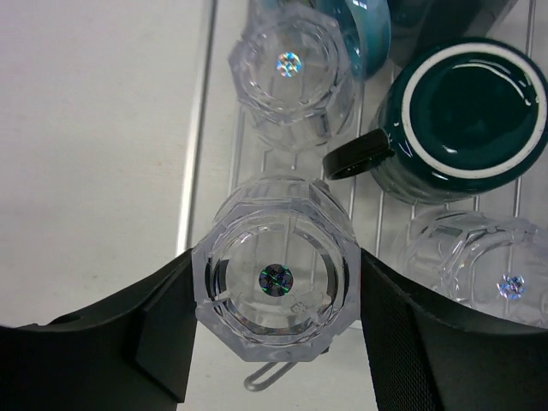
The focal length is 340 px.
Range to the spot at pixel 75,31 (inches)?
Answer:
14.1 inches
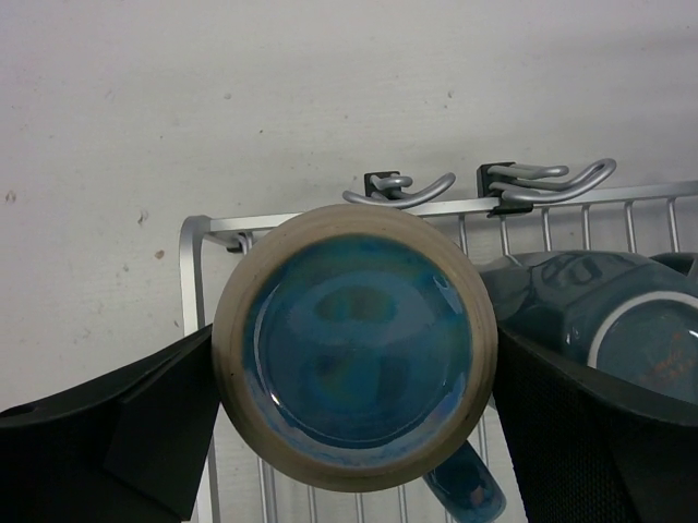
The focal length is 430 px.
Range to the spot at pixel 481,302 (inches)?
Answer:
4.8 inches
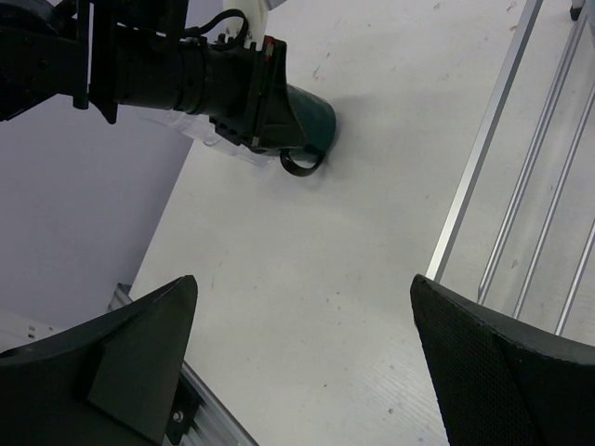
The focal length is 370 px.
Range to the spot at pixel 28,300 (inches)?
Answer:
26.0 inches
